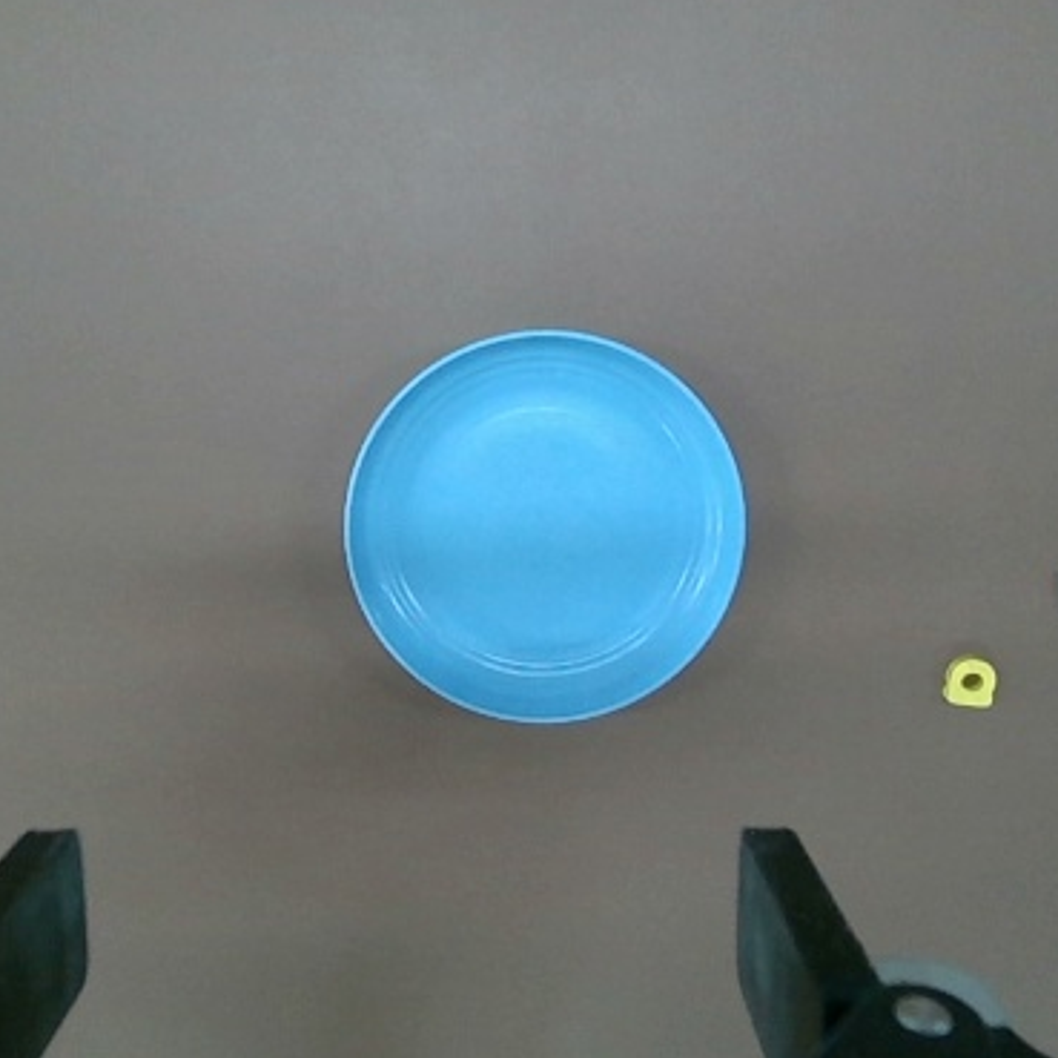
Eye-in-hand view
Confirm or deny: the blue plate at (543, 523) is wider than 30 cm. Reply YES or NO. NO.
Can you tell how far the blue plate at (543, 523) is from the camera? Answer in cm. 56.7
